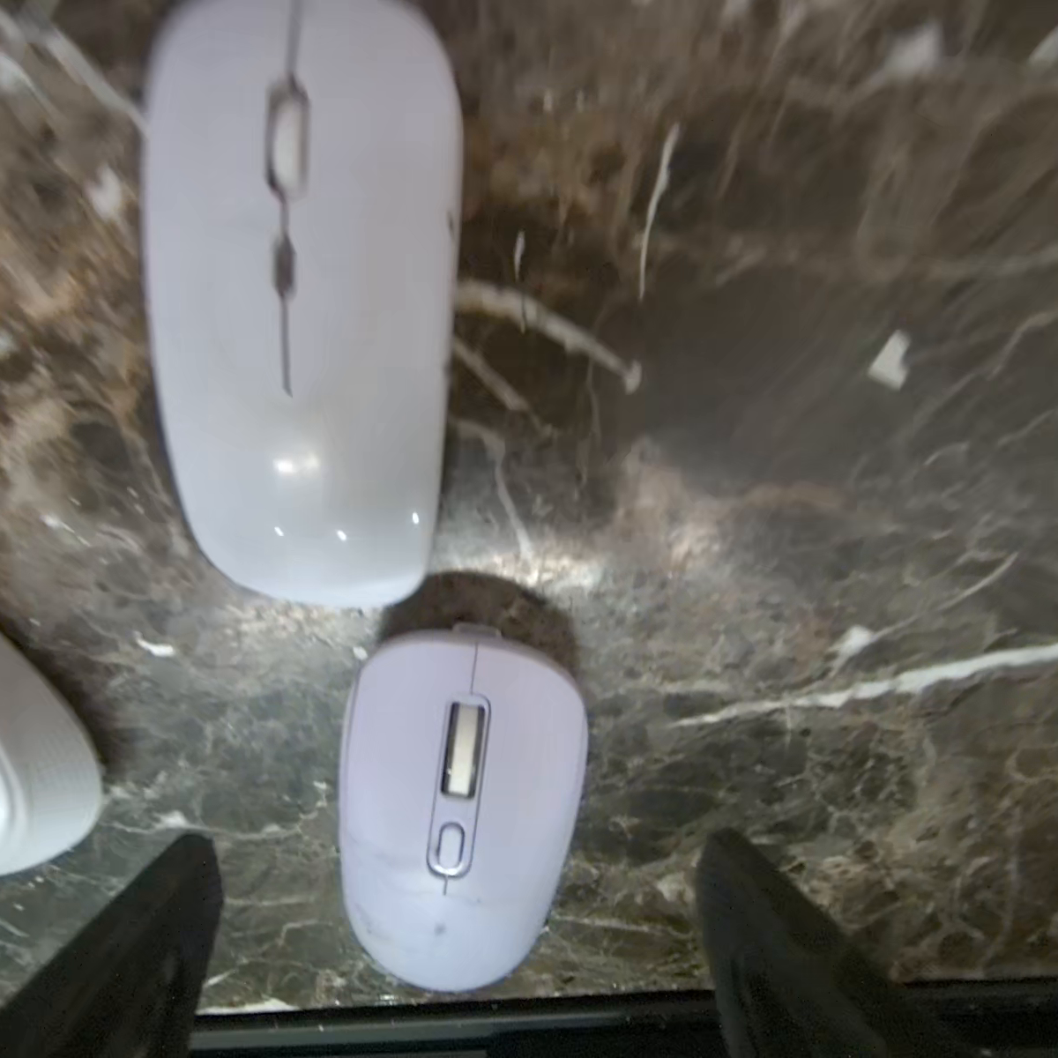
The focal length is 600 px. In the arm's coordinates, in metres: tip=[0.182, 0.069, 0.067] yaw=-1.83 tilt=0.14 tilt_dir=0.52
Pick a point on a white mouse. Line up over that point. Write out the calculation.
White mouse: at (300, 97)
Going straight down, the gripper lands at: (481, 695)
Offset right in the image ≈ -0.032 m
Offset up in the image ≈ 0.107 m
Image right, in the arm's axes = (cos(yaw), sin(yaw)) = (cos(-1.83), sin(-1.83)) = (-0.256, -0.967)
Image up, in the arm's axes = (-sin(yaw), cos(yaw)) = (0.967, -0.256)
Move = offset right × image right + offset up × image up = -0.032 × (-0.256, -0.967) + 0.107 × (0.967, -0.256) = (0.112, 0.004) m
New position = tip + move = (0.182, 0.069) + (0.112, 0.004) = (0.294, 0.073) m
Distance to move = √(0.112² + 0.004²) = 0.112 m
Lined up before moving (within 0.02 m)? 0.112 ≥ 0.02, so no
